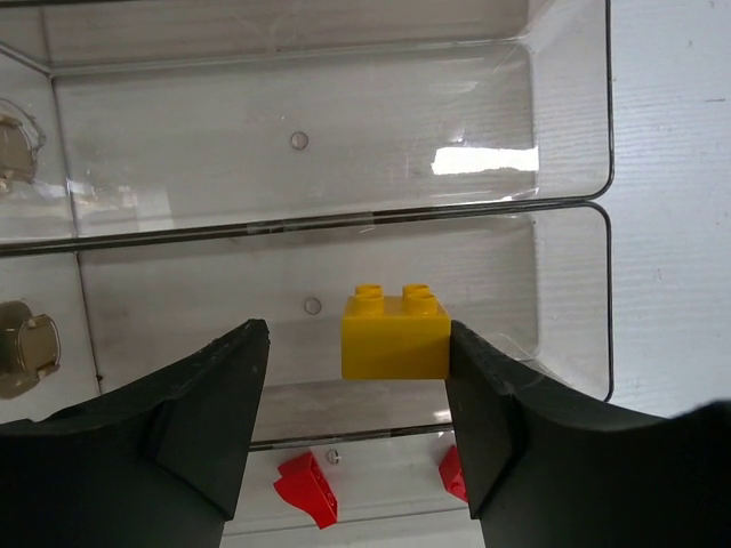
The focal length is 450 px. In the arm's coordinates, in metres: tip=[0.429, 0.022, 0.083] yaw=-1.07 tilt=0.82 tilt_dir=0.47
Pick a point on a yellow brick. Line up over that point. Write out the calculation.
Yellow brick: pixel (394, 337)
Going straight down, the gripper lands at: (351, 328)
Gap right in the image ≈ 0.013 m
Gap up in the image ≈ 0.001 m
Image right, in the arm's axes = (cos(yaw), sin(yaw)) = (cos(-1.07), sin(-1.07)) = (0.480, -0.877)
Image up, in the arm's axes = (-sin(yaw), cos(yaw)) = (0.877, 0.480)
Move = gap right × image right + gap up × image up = 0.013 × (0.480, -0.877) + 0.001 × (0.877, 0.480) = (0.007, -0.011) m
Goal = tip + move = (0.429, 0.022) + (0.007, -0.011) = (0.436, 0.011) m
Length of the move = √(0.007² + (-0.011)²) = 0.013 m
Already lined up (within 0.02 m)? 0.013 < 0.02, so yes
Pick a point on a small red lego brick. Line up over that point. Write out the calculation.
Small red lego brick: pixel (303, 488)
Going straight down, the gripper lands at: (351, 328)
Gap right in the image ≈ -0.023 m
Gap up in the image ≈ -0.086 m
Image right, in the arm's axes = (cos(yaw), sin(yaw)) = (cos(-1.07), sin(-1.07)) = (0.480, -0.877)
Image up, in the arm's axes = (-sin(yaw), cos(yaw)) = (0.877, 0.480)
Move = gap right × image right + gap up × image up = -0.023 × (0.480, -0.877) + (-0.086) × (0.877, 0.480) = (-0.086, -0.021) m
Goal = tip + move = (0.429, 0.022) + (-0.086, -0.021) = (0.343, 0.001) m
Length of the move = √((-0.086)² + (-0.021)²) = 0.089 m
Already lined up (within 0.02 m)? 0.089 ≥ 0.02, so no
